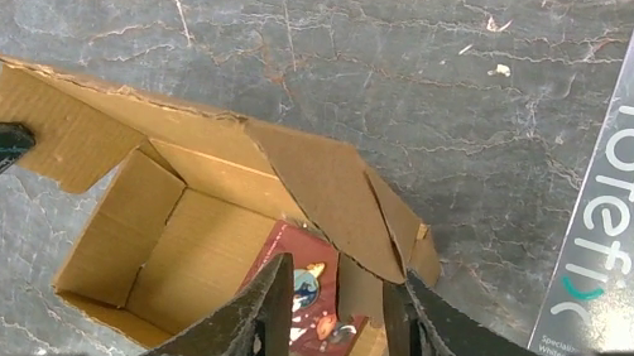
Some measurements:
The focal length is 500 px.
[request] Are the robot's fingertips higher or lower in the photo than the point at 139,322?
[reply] higher
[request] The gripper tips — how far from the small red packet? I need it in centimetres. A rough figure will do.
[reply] 12
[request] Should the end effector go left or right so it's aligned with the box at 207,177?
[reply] left
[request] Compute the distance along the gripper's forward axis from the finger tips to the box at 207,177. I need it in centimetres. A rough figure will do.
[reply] 12
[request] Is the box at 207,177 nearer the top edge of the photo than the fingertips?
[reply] yes
